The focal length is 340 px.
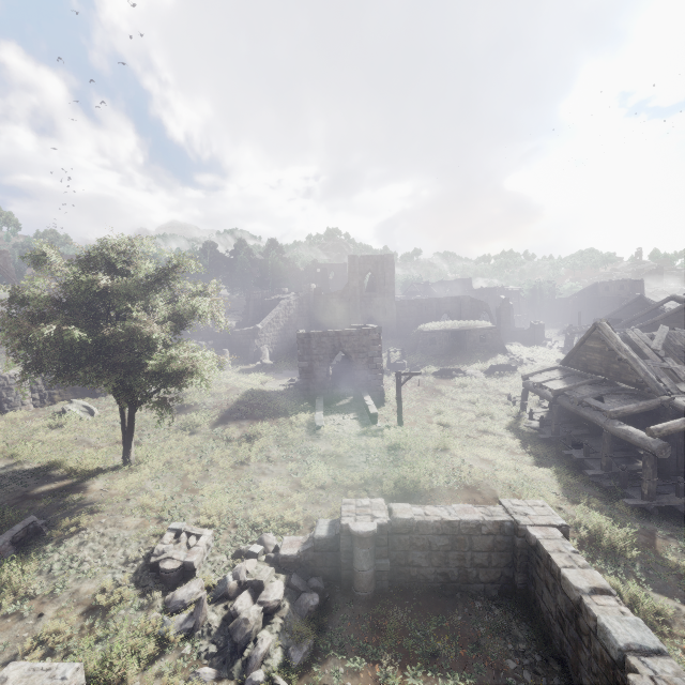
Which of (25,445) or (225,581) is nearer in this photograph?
(225,581)

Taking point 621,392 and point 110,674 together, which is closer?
point 110,674

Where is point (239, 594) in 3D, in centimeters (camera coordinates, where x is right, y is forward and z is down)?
(-266, 881, 649)

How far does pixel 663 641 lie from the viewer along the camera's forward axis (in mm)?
8281

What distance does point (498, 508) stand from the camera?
9820mm

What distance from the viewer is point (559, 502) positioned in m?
12.9

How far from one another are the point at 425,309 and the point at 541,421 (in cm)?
2616

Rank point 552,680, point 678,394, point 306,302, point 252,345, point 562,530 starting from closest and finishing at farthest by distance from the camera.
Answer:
point 552,680 < point 562,530 < point 678,394 < point 252,345 < point 306,302

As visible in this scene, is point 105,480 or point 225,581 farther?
point 105,480

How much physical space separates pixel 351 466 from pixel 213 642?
334 inches

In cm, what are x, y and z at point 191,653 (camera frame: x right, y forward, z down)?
(-338, 764, 693)

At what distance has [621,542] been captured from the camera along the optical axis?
10711mm

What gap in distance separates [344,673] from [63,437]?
1768 centimetres

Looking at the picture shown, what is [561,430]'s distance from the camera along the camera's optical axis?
2014 centimetres

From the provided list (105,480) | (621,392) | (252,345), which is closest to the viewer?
(105,480)

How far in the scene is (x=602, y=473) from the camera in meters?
15.0

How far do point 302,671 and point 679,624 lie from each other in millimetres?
9548

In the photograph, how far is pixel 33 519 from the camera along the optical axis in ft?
35.6

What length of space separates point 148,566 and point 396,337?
3789cm

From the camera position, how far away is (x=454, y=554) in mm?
9445

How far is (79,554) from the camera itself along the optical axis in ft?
33.4

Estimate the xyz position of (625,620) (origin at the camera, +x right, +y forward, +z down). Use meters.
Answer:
(5.10, 6.17, 5.00)

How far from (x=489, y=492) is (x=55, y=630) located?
13.7m
